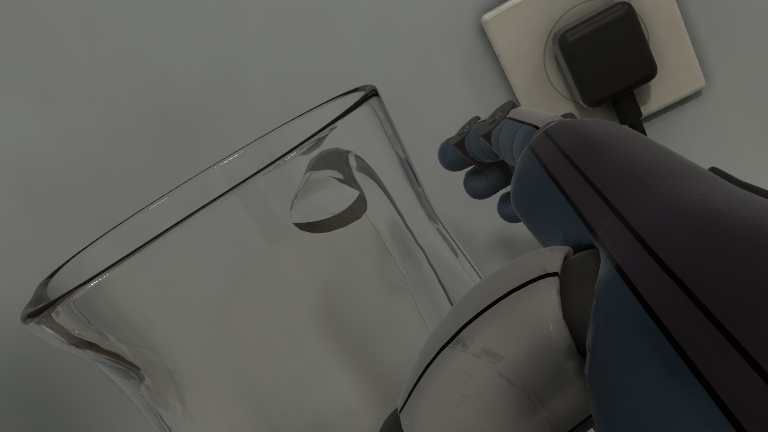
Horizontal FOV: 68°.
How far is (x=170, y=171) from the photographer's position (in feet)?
1.062

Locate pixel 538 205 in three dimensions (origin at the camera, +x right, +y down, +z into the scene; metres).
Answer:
(0.026, -0.002, 0.097)

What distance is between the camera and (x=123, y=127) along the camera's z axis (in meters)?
0.316

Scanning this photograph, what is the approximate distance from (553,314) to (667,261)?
0.016 meters

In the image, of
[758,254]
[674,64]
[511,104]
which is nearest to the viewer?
[758,254]

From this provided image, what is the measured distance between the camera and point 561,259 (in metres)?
0.079

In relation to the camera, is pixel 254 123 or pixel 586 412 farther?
pixel 254 123

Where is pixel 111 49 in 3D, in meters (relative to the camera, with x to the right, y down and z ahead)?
(-0.145, -0.088, 0.301)

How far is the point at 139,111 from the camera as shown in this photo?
1.025 feet

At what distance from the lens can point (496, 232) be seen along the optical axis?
1.063 feet

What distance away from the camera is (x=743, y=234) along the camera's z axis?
6.1 centimetres

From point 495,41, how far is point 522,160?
0.187 m

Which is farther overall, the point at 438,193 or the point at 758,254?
the point at 438,193

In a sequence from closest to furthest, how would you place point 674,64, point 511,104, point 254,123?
point 511,104
point 674,64
point 254,123

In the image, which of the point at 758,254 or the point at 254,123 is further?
the point at 254,123

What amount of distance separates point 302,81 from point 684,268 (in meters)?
0.262

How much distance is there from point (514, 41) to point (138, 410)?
13.22 inches

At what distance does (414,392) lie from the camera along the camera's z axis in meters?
0.087

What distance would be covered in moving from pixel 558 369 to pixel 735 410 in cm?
2.4

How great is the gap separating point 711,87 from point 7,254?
41.3 cm

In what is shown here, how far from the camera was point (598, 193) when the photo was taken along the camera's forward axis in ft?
0.274

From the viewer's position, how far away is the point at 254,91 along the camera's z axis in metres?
0.304

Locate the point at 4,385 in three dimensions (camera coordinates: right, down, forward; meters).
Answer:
(-0.258, 0.115, 0.386)
